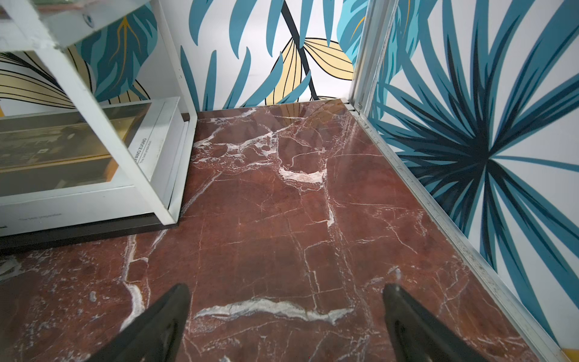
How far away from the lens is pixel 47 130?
257 millimetres

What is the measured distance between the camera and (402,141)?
36.9 centimetres

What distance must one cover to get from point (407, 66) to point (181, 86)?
0.363m

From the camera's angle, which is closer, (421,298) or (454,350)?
(454,350)

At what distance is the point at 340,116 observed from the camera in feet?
1.239

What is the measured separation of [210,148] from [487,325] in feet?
1.156

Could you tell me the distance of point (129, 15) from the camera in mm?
313

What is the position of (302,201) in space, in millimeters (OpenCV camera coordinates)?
(22, 26, 249)

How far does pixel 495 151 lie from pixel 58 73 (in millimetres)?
373

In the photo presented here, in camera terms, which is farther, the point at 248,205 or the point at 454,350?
the point at 248,205

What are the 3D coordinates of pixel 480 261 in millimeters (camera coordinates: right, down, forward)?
(231, 92, 239)

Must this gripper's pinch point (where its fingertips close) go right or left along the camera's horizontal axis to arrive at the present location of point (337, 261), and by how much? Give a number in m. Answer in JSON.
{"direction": "right", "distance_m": 0.052}

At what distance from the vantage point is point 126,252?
20.5cm

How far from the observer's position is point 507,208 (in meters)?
0.220

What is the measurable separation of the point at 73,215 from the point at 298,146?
27.2 cm

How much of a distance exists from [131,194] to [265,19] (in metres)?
0.331

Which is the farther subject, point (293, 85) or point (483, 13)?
point (293, 85)

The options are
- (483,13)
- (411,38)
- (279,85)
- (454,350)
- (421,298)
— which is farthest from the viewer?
(279,85)

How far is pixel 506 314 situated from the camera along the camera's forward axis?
170 millimetres

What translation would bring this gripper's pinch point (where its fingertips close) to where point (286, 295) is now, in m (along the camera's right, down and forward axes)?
(0.001, 0.046, 0.085)

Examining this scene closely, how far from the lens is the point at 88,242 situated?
21.2 centimetres

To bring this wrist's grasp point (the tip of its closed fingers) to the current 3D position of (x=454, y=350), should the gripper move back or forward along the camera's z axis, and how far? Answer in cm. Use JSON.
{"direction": "back", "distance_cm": 3.6}

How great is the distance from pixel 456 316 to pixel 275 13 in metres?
0.440

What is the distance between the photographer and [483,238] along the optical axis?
250 millimetres

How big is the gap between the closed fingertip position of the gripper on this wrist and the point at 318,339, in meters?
0.096

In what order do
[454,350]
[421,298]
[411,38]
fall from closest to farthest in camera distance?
[454,350], [421,298], [411,38]

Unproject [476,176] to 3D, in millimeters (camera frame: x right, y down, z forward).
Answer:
(234, -2, 248)
